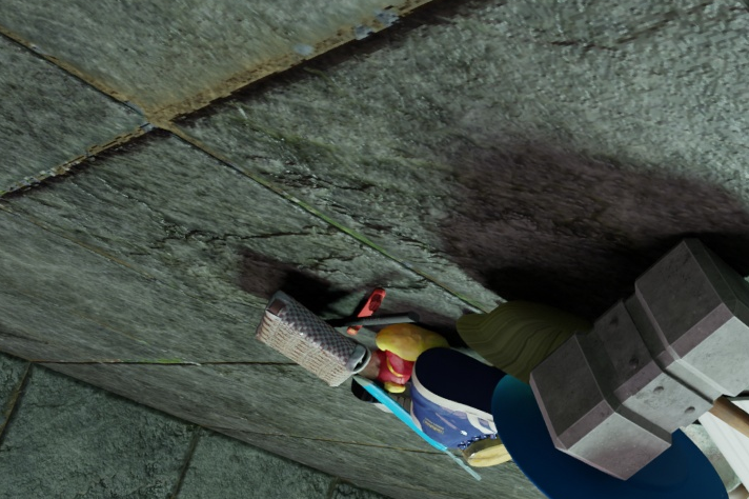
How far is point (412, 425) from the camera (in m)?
1.185
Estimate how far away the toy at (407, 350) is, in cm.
113.4
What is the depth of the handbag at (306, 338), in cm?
110.7
